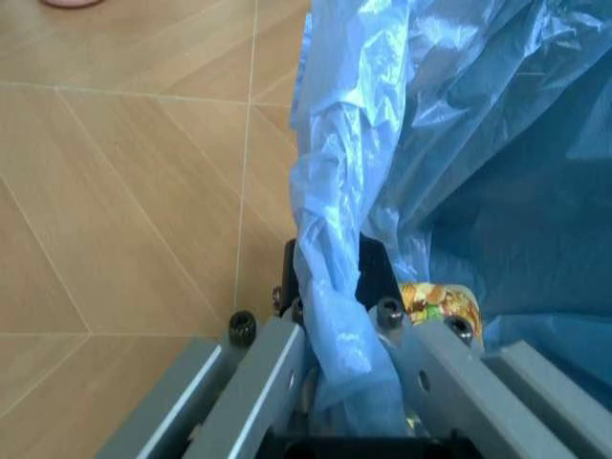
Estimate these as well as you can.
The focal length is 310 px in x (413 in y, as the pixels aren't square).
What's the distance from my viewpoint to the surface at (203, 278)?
Its depth is about 50.5 cm.

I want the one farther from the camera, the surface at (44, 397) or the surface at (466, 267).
The surface at (44, 397) lies farther out.

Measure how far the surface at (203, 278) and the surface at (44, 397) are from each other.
Looks like 23.1 cm.

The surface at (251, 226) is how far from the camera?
About 55.6 cm from the camera.

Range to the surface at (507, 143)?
Roughly 19.1 cm.

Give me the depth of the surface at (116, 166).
About 57.9 cm.

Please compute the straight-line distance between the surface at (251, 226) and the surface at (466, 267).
The distance is about 38.2 cm.

